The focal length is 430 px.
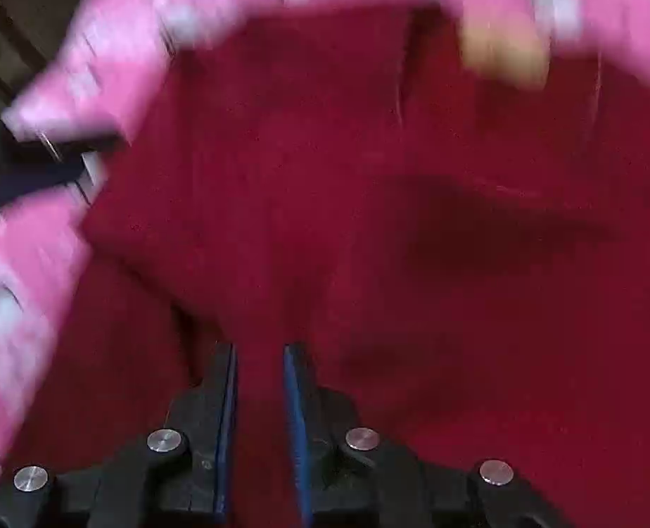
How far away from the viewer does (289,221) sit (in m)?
0.175

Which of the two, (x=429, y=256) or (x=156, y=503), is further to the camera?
(x=429, y=256)

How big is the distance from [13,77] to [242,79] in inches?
85.84

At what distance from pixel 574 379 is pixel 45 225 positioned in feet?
1.109

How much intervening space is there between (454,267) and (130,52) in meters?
0.352

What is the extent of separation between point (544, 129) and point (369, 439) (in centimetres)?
13.7

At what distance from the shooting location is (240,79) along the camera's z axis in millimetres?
248

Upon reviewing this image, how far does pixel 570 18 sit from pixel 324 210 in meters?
0.159

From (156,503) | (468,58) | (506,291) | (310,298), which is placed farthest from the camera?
(468,58)

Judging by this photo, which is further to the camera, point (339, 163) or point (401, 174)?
point (339, 163)

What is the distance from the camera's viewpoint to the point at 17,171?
0.127m

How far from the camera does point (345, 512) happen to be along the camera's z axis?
0.215ft

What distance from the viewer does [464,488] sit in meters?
0.069

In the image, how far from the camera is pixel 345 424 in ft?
0.275

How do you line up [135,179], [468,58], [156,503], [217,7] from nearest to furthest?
1. [156,503]
2. [468,58]
3. [135,179]
4. [217,7]

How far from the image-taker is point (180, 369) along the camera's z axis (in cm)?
16.1

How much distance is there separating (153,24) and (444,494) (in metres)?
0.407

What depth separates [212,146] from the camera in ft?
0.748

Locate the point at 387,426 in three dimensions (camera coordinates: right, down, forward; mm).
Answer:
(21, 52, 131)

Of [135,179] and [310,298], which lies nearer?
[310,298]

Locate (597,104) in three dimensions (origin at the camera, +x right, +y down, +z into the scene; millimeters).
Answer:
(111, -60, 139)

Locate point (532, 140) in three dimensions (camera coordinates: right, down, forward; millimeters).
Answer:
(83, -47, 152)

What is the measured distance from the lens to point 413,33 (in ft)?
0.637
